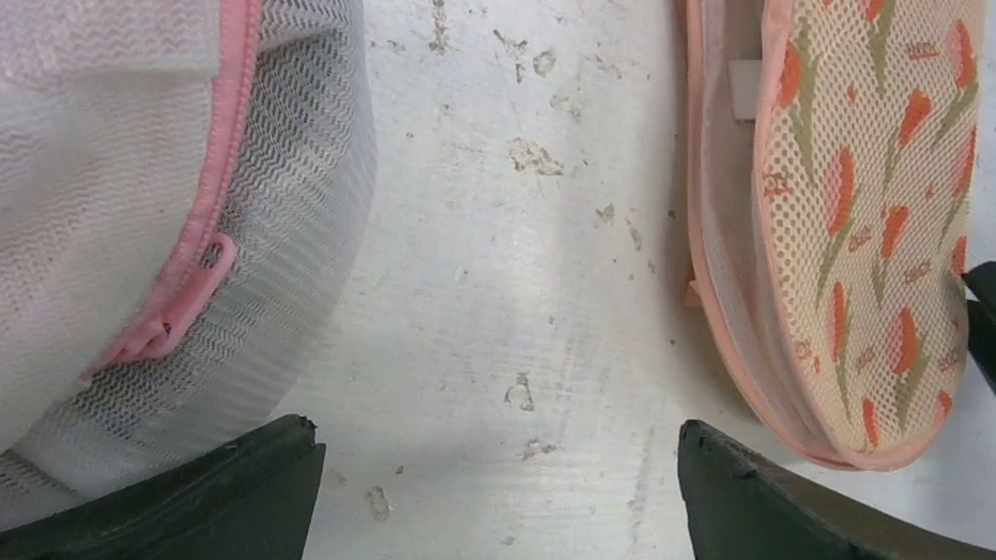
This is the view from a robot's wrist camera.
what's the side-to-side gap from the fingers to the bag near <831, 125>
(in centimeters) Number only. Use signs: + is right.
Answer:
10.9
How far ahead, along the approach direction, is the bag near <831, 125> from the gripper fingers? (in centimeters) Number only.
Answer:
11.2
